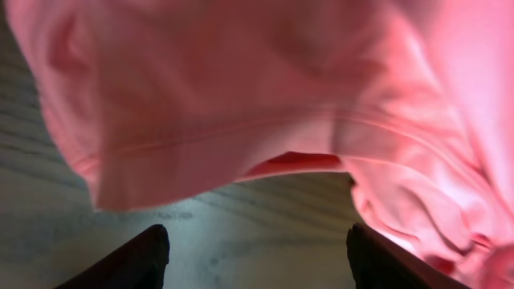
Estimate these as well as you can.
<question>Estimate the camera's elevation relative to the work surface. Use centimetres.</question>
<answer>The camera is at 11.0 centimetres.</answer>
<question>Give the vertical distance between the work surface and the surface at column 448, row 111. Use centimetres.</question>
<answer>It's 0.0 centimetres up.</answer>
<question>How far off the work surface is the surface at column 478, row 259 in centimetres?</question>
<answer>Its height is 1.5 centimetres.</answer>
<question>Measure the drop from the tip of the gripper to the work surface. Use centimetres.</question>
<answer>I'd estimate 4.0 centimetres.</answer>
